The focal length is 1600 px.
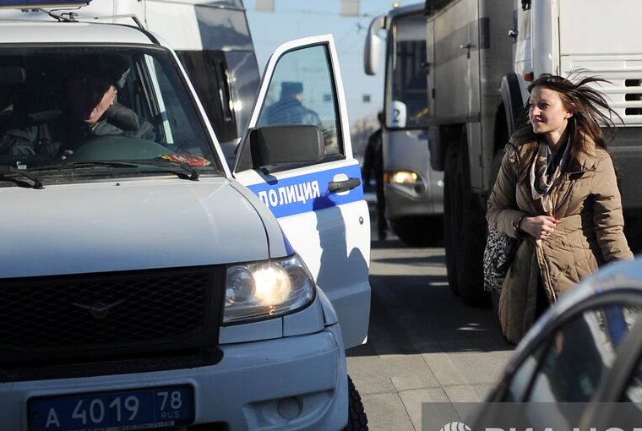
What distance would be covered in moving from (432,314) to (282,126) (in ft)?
21.3

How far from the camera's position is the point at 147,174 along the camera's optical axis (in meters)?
6.13

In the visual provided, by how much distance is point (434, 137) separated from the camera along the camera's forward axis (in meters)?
15.4

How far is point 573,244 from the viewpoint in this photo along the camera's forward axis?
6.79 metres

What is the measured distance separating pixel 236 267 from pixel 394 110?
55.6ft

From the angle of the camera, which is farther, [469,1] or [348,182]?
[469,1]

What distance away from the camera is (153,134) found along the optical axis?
6496 mm

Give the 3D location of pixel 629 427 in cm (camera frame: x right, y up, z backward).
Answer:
(48, -33, -247)

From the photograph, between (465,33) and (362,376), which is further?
(465,33)

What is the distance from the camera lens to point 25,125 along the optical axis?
248 inches

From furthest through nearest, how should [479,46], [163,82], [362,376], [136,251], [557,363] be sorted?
[479,46] > [362,376] > [163,82] > [136,251] > [557,363]

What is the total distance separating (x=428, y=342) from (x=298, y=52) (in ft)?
12.9

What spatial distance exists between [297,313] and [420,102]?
58.0 feet

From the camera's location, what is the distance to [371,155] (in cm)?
2454

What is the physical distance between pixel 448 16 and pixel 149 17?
296cm

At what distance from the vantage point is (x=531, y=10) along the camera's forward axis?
33.1ft

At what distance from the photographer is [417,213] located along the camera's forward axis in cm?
2073

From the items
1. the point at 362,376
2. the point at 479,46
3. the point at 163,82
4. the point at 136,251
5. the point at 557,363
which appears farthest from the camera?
the point at 479,46

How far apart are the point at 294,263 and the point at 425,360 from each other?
16.2 feet

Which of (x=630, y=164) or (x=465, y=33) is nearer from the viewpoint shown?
(x=630, y=164)

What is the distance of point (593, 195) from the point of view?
6.87 metres

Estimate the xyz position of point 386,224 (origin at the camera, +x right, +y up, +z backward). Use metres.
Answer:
(0.96, -0.13, -23.54)

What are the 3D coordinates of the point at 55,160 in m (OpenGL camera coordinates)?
(-1.01, 0.21, -6.19)
